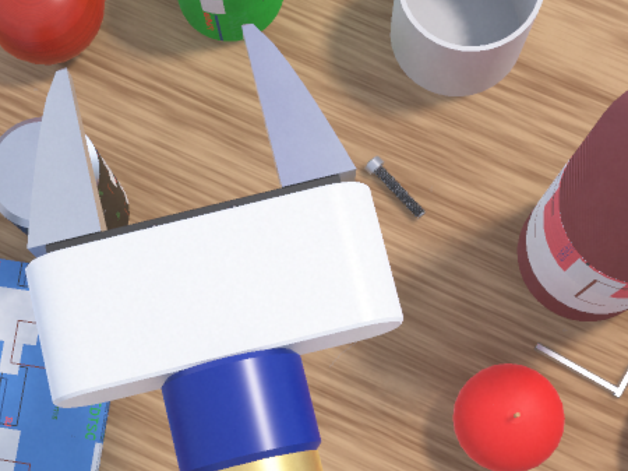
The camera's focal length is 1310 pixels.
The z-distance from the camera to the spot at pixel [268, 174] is 86.3cm.
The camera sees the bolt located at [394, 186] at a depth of 85.2cm.
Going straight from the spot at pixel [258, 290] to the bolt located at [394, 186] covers 33.6cm.
